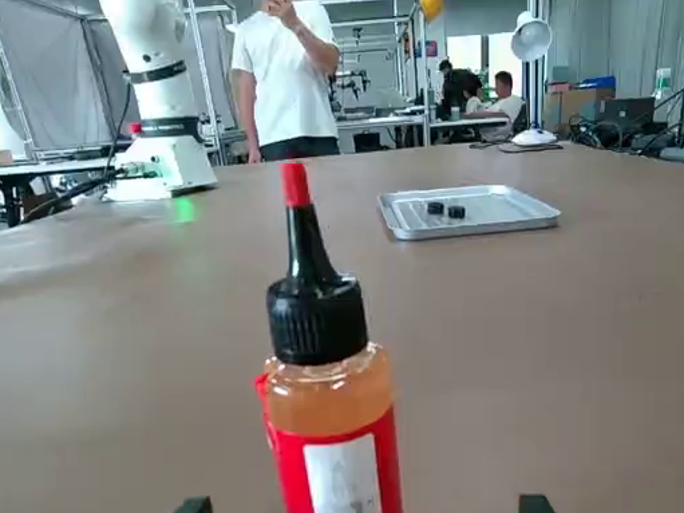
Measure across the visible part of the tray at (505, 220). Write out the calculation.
Actual size ≈ 19.9 cm
Edge pixels: (384, 218), (546, 204)
Apparent size = √((546 - 384)² + (218 - 204)²) = 163 px
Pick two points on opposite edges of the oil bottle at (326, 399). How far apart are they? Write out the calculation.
Actual size ≈ 3.1 cm
Edge pixels: (264, 405), (391, 393)
Apparent size = √((391 - 264)² + (405 - 393)²) = 128 px
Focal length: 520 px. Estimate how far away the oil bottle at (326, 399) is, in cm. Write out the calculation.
Depth = focal length · actual size / apparent size = 520 · 3.1 / 128 = 12.6 cm
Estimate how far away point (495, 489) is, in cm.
19.8
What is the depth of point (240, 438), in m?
0.242
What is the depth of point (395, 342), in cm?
32.7
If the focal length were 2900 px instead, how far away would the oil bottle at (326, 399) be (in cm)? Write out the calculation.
Depth = focal length · actual size / apparent size = 2900 · 3.1 / 128 = 70.2 cm
